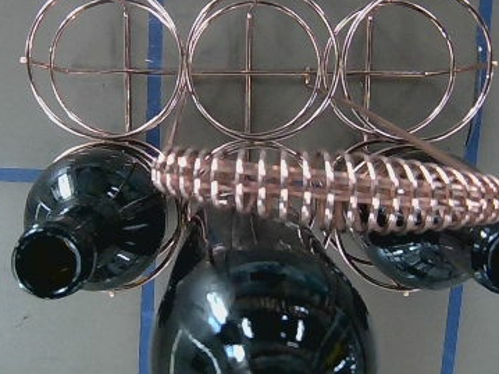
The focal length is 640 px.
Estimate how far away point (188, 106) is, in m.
0.47
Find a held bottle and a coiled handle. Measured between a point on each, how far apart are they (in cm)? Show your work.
Held bottle: pixel (260, 345), depth ≈ 17.4 cm
Coiled handle: pixel (337, 185), depth ≈ 15.5 cm
Gap in the image plane ≈ 4.6 cm
Depth gap = 17.4 − 15.5 = 1.9 cm
Distance = √(gap in the image plane² + depth gap²) = √(4.6² + 1.9²) = 5.0 cm
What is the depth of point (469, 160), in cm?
48.6
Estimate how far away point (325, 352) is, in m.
0.18
